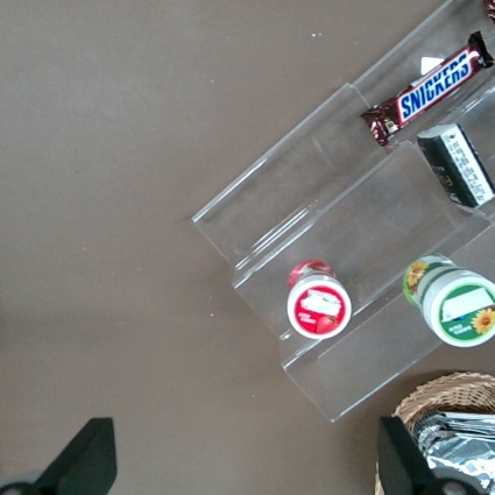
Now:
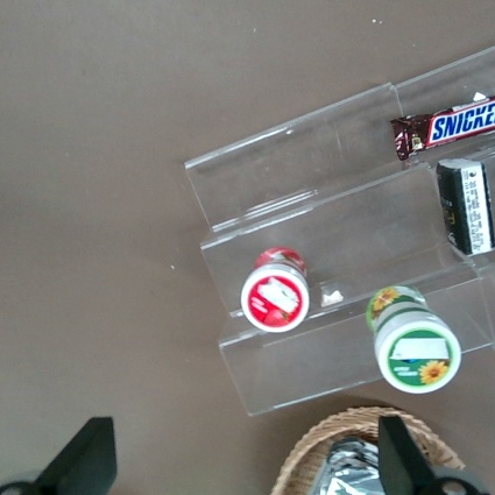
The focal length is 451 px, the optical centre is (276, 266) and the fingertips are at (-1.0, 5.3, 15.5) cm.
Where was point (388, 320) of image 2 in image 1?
[427, 290]
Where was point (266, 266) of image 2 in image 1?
[299, 282]
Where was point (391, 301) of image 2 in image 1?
[423, 272]
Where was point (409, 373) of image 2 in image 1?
[464, 329]
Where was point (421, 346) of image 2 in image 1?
[465, 301]
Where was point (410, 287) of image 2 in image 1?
[434, 254]
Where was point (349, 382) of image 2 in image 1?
[410, 360]
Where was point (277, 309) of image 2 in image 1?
[324, 315]
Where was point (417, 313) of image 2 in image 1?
[451, 274]
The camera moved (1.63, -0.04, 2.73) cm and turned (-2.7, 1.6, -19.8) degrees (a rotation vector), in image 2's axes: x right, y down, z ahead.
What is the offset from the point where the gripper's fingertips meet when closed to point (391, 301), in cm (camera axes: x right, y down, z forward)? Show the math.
Same point in image 1: (423, 272)
Lens distortion: small
With the camera's turn undone = (423, 272) rotated by (2.7, -1.6, 19.8) degrees = (402, 298)
Parallax in x = 402 − 391 = 11 px
Pixels from centre = 402 − 276 = 126 px
Depth = (focal length × move right − pixels from centre × move ahead) / parallax = (451 × 1.63 − 126 × 2.73) / 11 = (735.13 − 343.98) / 11 = 391.15 / 11 = 35.6 cm
Right of the camera = (x − centre x) × depth / focal length = (391 − 276) × 35.6 / 451 = 9.1 cm
Down from the camera = (y − centre y) × depth / focal length = (301 − 266) × 35.6 / 451 = 2.8 cm
From the fingertips = (right, down, depth) − fingertips = (9.1, 2.8, 35.6) − (-1.0, 5.3, 15.5) = (10.1, -2.5, 20.1) cm
Between the fingers? no
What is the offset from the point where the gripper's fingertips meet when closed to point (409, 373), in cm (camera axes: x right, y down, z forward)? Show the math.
Same point in image 1: (464, 329)
Lens distortion: small
With the camera's turn undone = (464, 329) rotated by (2.7, -1.6, 19.8) degrees = (420, 364)
Parallax in x = 420 − 409 = 11 px
Pixels from centre = 420 − 276 = 144 px
Depth = (focal length × move right − pixels from centre × move ahead) / parallax = (451 × 1.63 − 144 × 2.73) / 11 = (735.13 − 393.12) / 11 = 342.01 / 11 = 31.1 cm
Right of the camera = (x − centre x) × depth / focal length = (409 − 276) × 31.1 / 451 = 9.2 cm
Down from the camera = (y − centre y) × depth / focal length = (373 − 266) × 31.1 / 451 = 7.4 cm
From the fingertips = (right, down, depth) − fingertips = (9.2, 7.4, 31.1) − (-1.0, 5.3, 15.5) = (10.2, 2.1, 15.6) cm
Between the fingers? no
